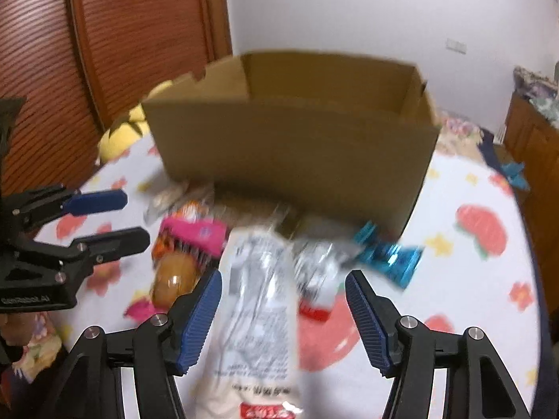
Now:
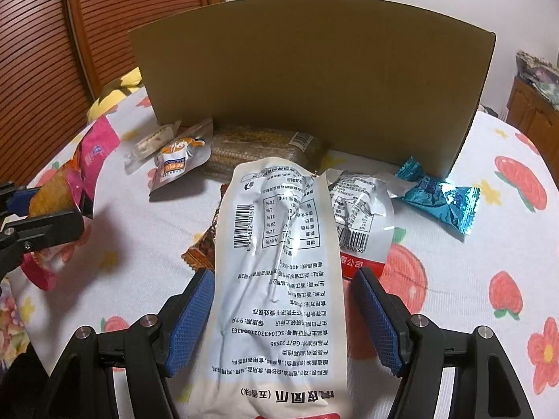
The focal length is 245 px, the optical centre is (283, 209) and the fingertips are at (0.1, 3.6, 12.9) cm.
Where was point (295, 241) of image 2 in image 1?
[269, 292]
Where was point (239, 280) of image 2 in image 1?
[232, 316]
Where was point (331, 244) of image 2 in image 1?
[292, 296]
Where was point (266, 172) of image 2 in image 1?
[253, 240]
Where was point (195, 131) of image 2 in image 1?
[201, 195]
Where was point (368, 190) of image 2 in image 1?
[324, 256]
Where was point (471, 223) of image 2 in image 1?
[411, 278]
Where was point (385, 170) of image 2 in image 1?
[346, 233]
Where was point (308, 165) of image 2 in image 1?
[285, 232]
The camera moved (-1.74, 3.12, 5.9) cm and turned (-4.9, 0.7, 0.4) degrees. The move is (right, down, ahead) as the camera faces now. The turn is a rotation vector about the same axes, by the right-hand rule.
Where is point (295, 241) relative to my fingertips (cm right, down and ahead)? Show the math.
Same point in image 1: (269, 292)
Lens distortion: too large to triangulate
Depth by eye ~ 11.4 cm
Right of the camera = (x - centre x) * depth / focal length = (295 - 283) * 11.4 / 245 = 0.6 cm
Down from the camera = (y - centre y) * depth / focal length = (241 - 209) * 11.4 / 245 = 1.5 cm
From the fingertips = (right, down, depth) - fingertips = (0.6, 1.5, 11.4) - (0.1, 3.6, 12.9) = (0.5, -2.1, -1.5) cm
Between the fingers? no
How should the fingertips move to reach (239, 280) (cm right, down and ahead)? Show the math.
Same point in image 1: (232, 316)
Lens distortion: too large to triangulate
Depth by eye ~ 10.8 cm
Right of the camera ~ -2.0 cm
Down from the camera ~ 3.3 cm
From the fingertips = (right, down, depth) - fingertips = (-2.0, 3.3, 10.8) - (0.1, 3.6, 12.9) = (-2.1, -0.3, -2.1) cm
Between the fingers? maybe
